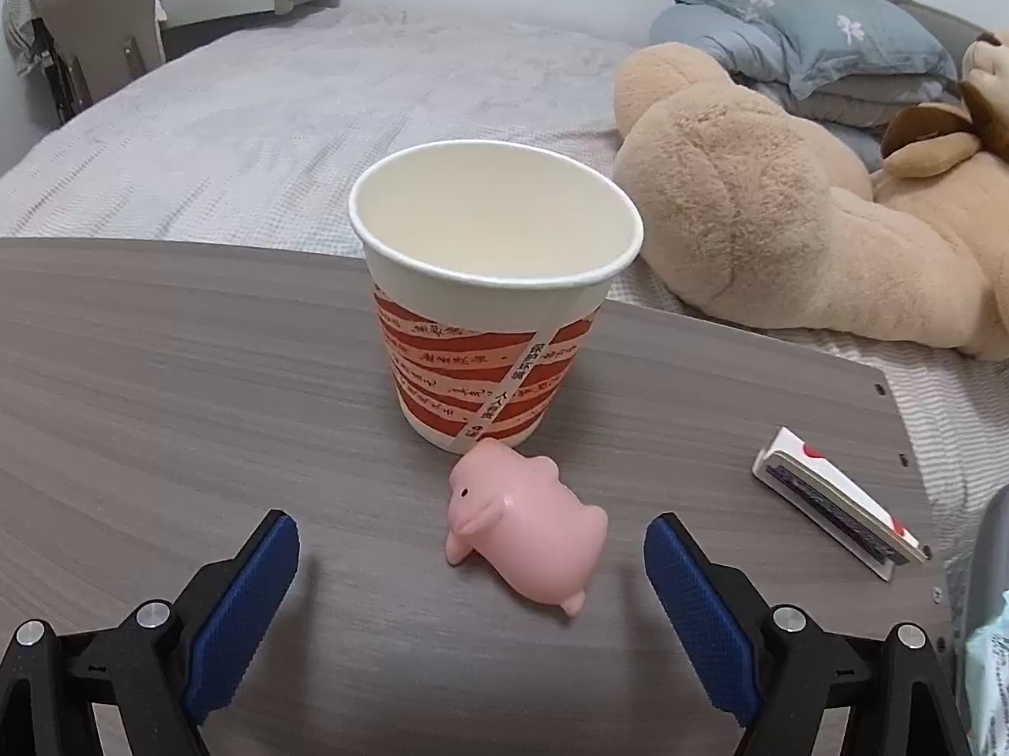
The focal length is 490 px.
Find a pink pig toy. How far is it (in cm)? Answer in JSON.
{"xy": [513, 511], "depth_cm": 11.5}
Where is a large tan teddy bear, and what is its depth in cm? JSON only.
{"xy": [702, 144], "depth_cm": 24.8}
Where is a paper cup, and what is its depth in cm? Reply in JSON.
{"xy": [496, 248], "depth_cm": 14.1}
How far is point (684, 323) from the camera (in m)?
0.210
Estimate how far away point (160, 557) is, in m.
0.123
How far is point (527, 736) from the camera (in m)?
0.104
